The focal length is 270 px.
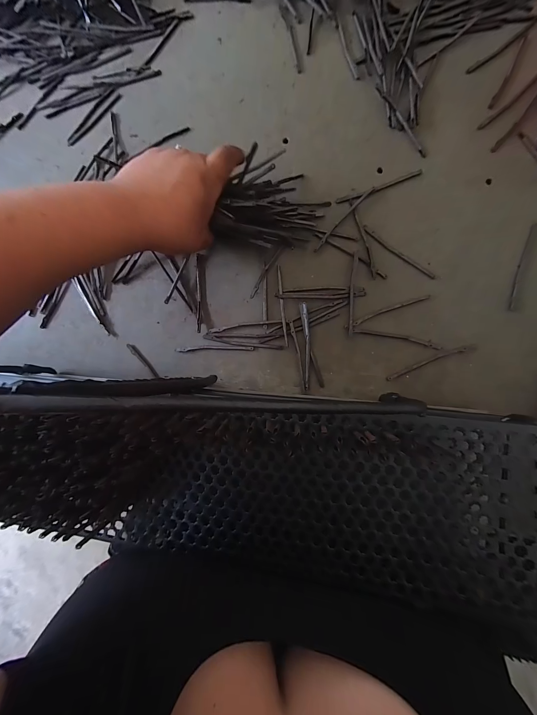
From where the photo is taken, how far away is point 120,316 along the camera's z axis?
0.346m

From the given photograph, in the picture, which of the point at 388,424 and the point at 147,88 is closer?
the point at 388,424

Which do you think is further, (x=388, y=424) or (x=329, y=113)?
(x=329, y=113)

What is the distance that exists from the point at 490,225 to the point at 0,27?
0.721 m

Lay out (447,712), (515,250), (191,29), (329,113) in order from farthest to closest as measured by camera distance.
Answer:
(191,29)
(329,113)
(515,250)
(447,712)

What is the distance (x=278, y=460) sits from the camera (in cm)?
22.4

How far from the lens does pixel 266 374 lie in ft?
1.039

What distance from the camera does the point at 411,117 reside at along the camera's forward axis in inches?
11.78

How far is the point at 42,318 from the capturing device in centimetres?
35.7

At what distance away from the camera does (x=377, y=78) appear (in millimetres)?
306

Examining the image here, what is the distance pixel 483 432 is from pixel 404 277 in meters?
0.177

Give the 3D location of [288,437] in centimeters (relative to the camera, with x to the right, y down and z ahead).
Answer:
(1.7, 6.7, 22.4)

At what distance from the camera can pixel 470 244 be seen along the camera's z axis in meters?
0.292

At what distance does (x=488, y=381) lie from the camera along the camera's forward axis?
28.7 cm

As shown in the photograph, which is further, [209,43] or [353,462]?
[209,43]

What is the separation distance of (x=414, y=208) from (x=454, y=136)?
0.089 meters

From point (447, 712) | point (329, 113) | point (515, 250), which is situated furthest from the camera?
point (329, 113)

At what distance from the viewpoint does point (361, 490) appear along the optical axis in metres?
0.216

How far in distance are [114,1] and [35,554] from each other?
1.363m

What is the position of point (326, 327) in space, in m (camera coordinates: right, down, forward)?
(0.067, -0.034, 0.306)

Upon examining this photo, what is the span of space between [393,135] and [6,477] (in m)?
0.517

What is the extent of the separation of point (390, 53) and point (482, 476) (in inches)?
17.45

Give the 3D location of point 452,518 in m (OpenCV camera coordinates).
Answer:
(0.140, 0.122, 0.204)
